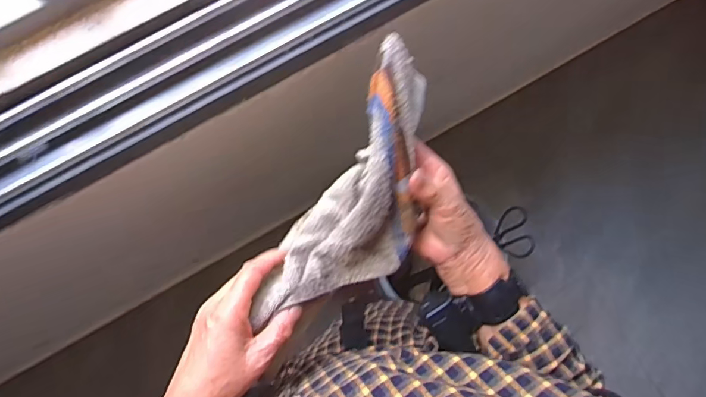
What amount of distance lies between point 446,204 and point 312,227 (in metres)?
0.12

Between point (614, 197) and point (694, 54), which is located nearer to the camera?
point (614, 197)

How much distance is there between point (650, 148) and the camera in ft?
6.08

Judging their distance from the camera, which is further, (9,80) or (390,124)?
(9,80)

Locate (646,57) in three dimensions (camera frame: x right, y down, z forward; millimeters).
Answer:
(1102, -528, 1723)

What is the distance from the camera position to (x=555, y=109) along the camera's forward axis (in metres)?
1.52

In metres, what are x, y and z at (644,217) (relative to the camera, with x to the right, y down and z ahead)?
(0.909, 0.060, 1.433)

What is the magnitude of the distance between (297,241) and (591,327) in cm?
144.1

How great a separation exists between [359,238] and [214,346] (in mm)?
146

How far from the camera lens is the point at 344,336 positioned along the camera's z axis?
1.801ft

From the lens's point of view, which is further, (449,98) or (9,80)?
(449,98)

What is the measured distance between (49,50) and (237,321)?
1.161 ft

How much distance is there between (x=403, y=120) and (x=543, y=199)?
1.34 metres

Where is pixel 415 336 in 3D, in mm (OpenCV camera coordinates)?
(71, 157, 522)

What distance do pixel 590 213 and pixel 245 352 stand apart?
142.2 cm

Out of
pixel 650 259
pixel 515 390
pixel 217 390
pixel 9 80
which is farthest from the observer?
pixel 650 259

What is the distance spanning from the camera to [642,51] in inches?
66.82

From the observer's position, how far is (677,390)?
4.934ft

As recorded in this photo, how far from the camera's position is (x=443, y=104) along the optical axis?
136.1cm

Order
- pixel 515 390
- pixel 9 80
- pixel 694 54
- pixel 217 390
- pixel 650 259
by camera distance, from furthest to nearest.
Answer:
1. pixel 694 54
2. pixel 650 259
3. pixel 9 80
4. pixel 217 390
5. pixel 515 390

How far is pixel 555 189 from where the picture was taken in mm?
1552

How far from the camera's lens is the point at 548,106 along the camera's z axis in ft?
5.03

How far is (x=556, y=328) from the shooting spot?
0.43m
